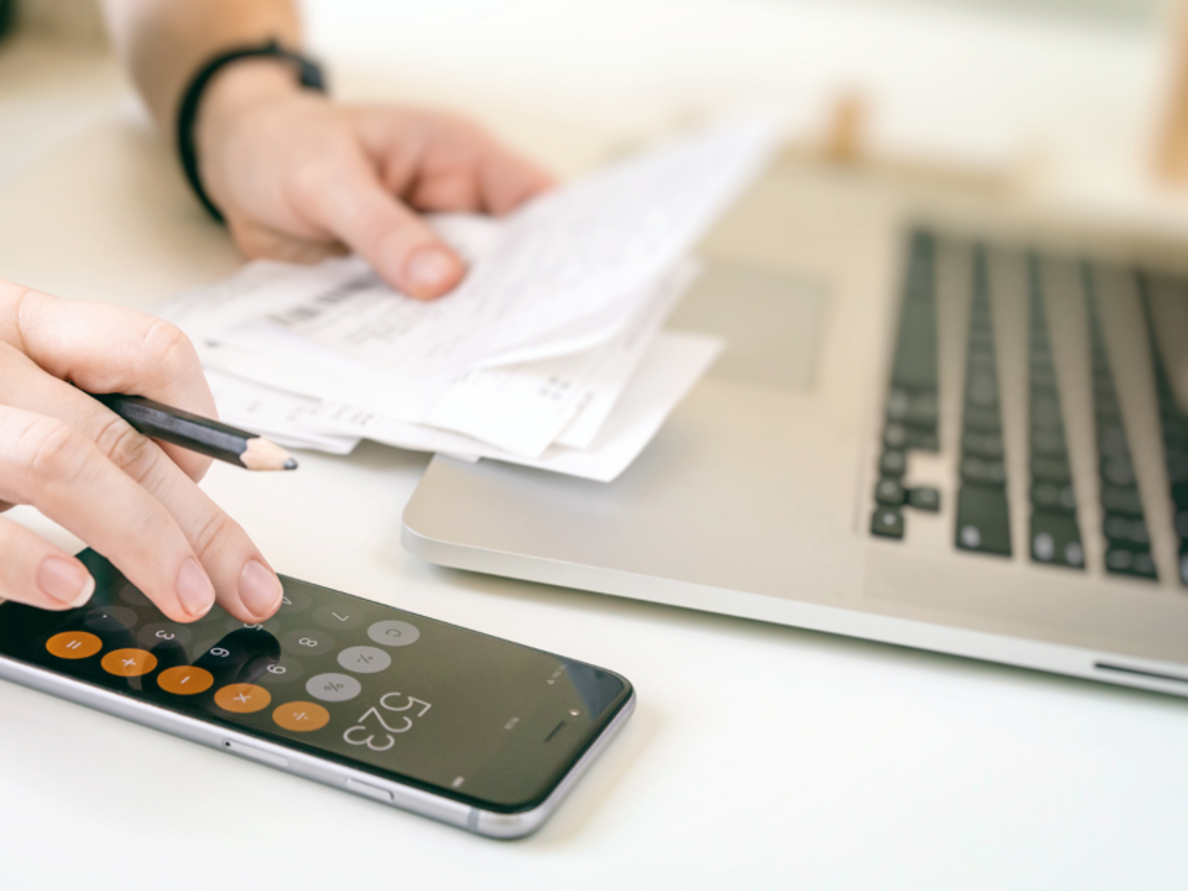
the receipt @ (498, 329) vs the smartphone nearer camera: the smartphone
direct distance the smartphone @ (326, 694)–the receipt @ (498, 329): 12.5 centimetres
